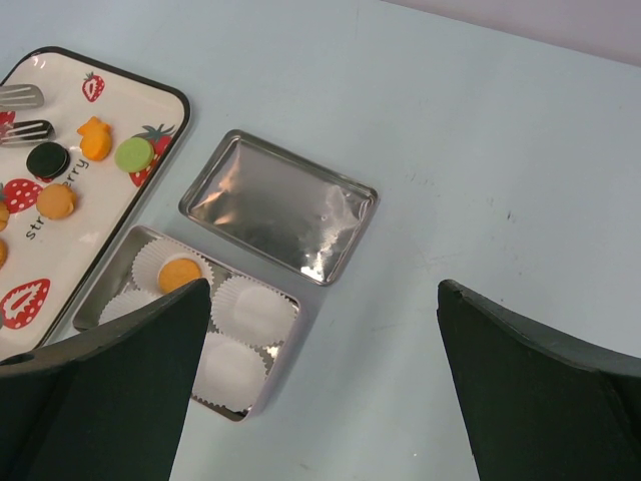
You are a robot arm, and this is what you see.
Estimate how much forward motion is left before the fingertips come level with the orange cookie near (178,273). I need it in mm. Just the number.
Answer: 147
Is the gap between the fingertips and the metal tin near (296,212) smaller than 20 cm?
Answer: nope
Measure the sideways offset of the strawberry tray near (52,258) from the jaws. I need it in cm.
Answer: 29.8 left
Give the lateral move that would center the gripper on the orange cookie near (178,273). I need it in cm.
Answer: 14.8 left
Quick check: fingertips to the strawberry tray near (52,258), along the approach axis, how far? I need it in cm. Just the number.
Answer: 17.4
